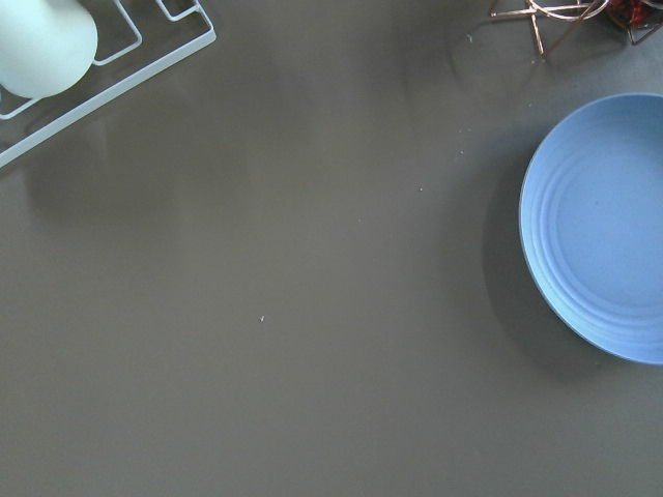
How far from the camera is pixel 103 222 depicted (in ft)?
1.307

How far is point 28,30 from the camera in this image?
280 mm

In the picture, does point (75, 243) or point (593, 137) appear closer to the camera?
point (75, 243)

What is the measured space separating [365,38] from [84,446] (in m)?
0.412

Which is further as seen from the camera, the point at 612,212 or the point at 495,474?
the point at 612,212

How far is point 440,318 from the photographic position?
0.403 meters

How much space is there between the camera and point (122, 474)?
37.5cm

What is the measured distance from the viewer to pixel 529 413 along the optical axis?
15.67 inches

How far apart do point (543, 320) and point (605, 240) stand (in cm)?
9.0

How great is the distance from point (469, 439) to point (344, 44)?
0.354 m

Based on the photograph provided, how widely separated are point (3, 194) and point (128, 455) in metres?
0.237

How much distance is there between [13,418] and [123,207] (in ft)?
0.611

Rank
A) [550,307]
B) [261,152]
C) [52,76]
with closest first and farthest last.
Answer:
[52,76] → [550,307] → [261,152]

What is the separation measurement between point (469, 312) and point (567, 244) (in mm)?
104

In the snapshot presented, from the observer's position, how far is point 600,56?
440 mm

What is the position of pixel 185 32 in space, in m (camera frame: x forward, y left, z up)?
(0.419, 0.127, 0.191)

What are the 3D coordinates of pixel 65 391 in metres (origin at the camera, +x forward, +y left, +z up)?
(0.381, 0.211, -0.111)

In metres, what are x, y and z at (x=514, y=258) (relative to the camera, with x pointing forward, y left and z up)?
(0.414, -0.157, -0.006)

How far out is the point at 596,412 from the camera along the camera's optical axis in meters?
0.401

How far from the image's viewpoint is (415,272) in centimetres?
40.7

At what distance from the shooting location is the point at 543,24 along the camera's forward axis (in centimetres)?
44.0

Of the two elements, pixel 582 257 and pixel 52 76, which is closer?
pixel 52 76

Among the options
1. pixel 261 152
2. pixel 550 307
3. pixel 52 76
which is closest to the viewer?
pixel 52 76
